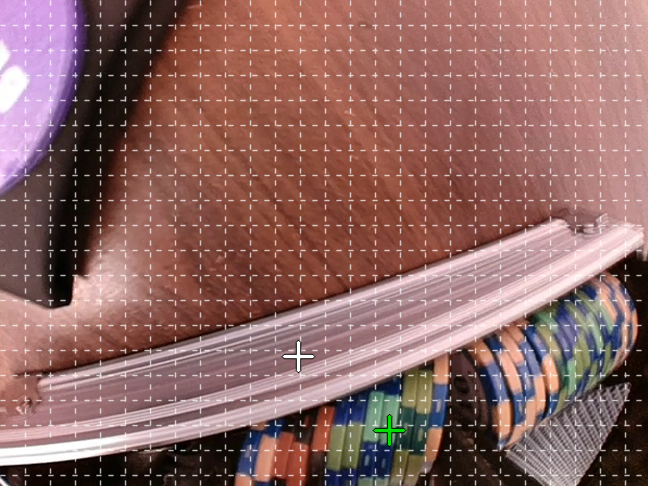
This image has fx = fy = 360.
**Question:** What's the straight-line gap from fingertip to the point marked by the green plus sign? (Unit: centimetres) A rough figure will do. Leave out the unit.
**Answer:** 3

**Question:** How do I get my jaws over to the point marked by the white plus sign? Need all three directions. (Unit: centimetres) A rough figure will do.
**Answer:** 1 left, 3 up and 0 back

